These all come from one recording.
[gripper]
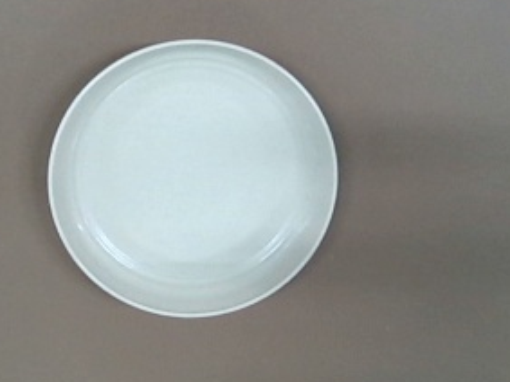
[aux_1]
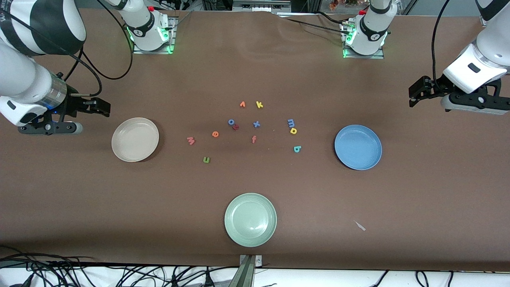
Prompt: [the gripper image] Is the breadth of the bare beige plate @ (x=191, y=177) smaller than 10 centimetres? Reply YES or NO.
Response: NO.

